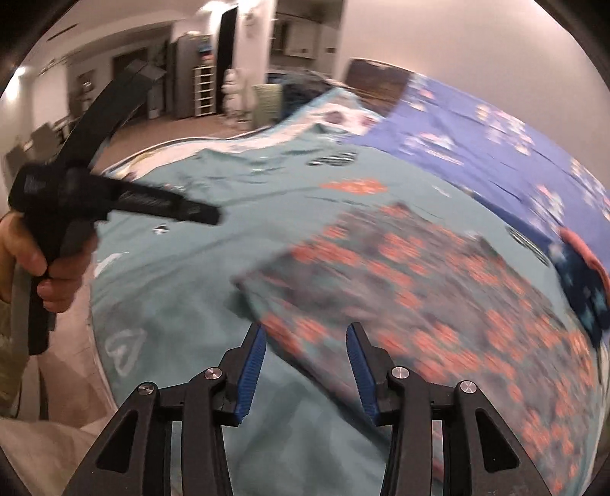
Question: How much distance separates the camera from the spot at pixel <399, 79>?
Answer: around 1003 mm

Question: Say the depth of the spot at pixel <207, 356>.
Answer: around 142 mm

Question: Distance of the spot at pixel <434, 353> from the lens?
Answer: around 149 mm

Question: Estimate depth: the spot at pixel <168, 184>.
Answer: around 525 mm

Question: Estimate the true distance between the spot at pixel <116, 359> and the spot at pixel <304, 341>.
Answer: around 152 mm

